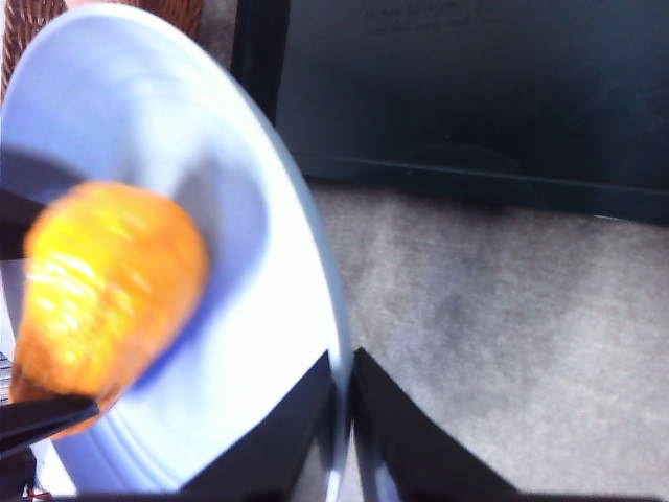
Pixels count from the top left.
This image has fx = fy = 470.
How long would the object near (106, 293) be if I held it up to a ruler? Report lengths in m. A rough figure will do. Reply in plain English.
It measures roughly 0.07 m.
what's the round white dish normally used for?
serving food
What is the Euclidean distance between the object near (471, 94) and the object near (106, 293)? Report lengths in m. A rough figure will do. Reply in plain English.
That's roughly 0.15 m.
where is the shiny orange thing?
the shiny orange thing is over the white plate, by the dark gripper tips.
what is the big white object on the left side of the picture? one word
plate
